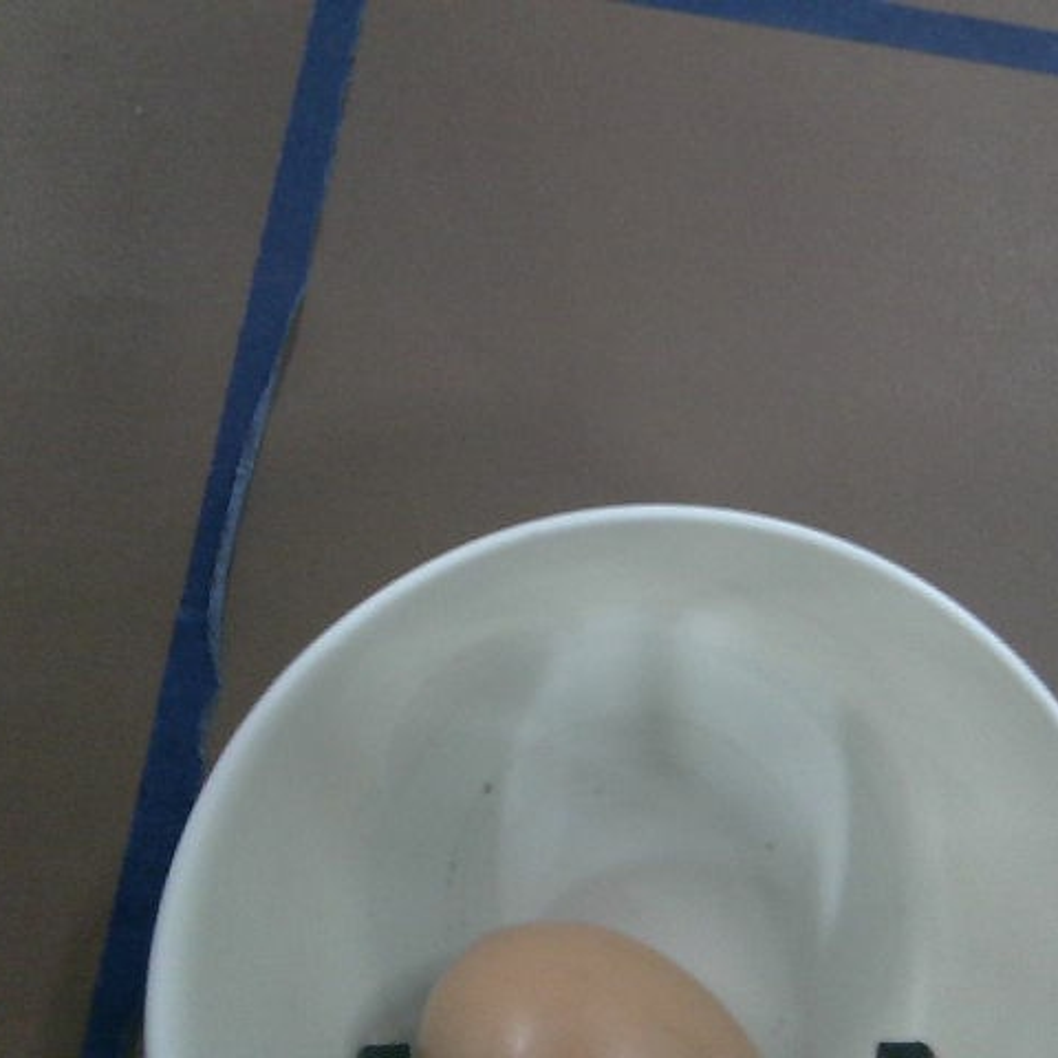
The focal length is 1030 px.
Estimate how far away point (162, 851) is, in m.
0.171
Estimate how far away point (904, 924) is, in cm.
17.2
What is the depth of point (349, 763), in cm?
16.2
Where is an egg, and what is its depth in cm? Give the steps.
Pixel: (574, 992)
Opposite edges: (435, 990), (708, 990)
Apparent size = 708 − 435 = 273 px
Physical size ≈ 4.4 cm
Depth = focal length × physical size / apparent size = 1030 × 4.4 / 273 = 16.6 cm
